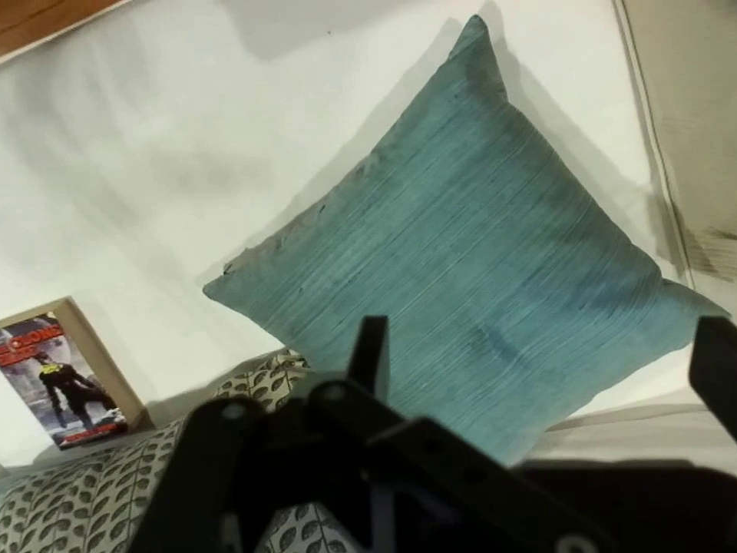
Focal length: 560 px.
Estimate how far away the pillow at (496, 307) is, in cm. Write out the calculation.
True size ≈ 31.0 cm
Opposite edges: (355, 168), (589, 399)
Size in pixels = √((589 - 355)² + (399 - 168)²) = 329 px
Distance = focal length × true size / size in pixels = 560 × 31.0 / 329 = 52.8 cm
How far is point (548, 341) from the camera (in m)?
0.50
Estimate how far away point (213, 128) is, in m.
0.58
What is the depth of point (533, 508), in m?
0.07
